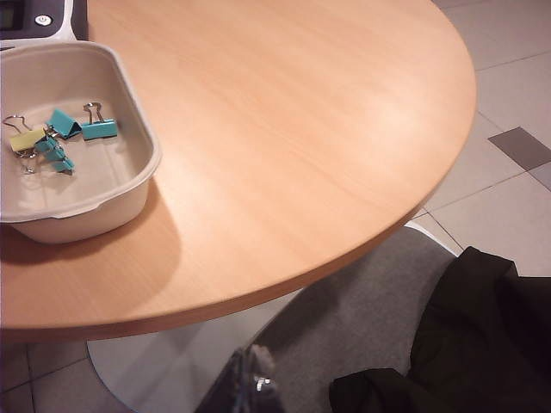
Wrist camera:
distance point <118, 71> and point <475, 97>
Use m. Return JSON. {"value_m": 0.350}
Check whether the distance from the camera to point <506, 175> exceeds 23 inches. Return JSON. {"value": true}
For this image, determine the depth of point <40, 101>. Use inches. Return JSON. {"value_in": 13.3}
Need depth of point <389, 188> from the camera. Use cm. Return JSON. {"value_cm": 32.2}
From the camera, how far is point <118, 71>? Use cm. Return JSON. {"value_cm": 31.6}
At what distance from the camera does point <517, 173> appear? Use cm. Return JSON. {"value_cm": 144.1}
